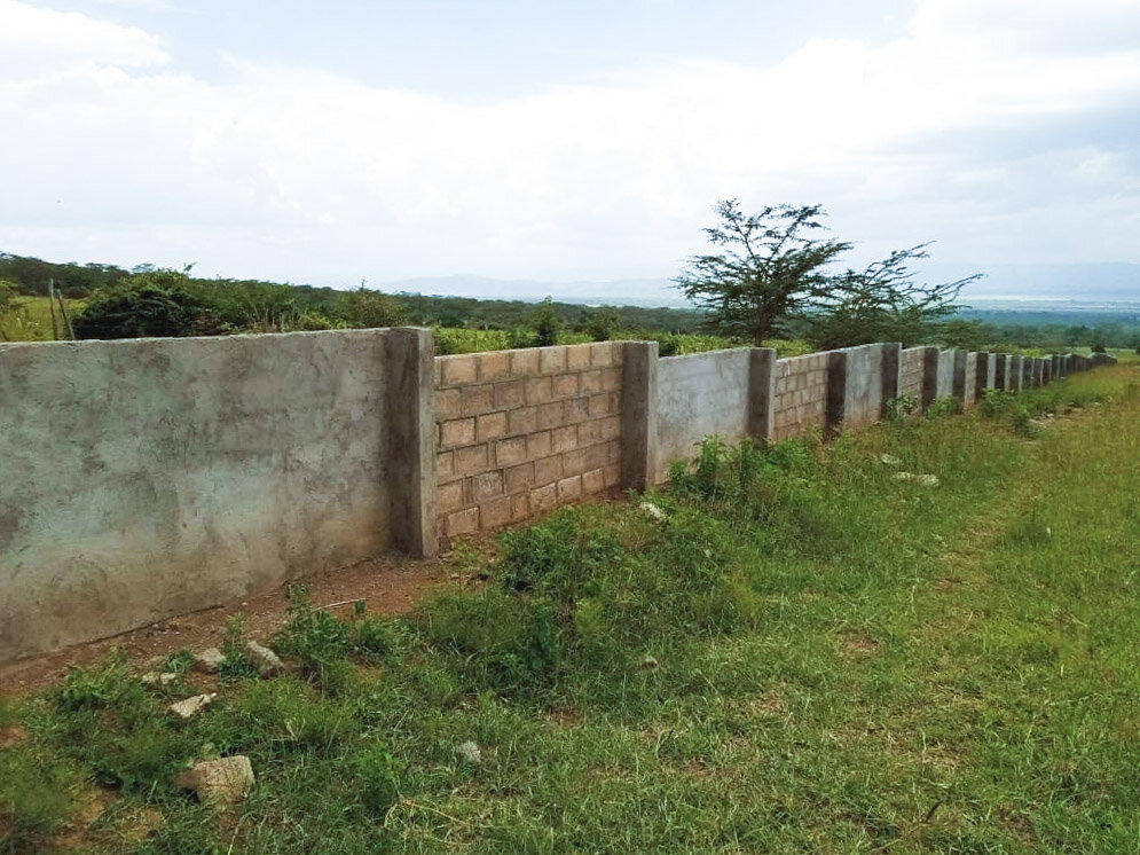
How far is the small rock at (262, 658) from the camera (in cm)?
351.0
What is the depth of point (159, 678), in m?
3.27
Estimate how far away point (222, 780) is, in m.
2.77
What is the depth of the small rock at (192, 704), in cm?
312.7
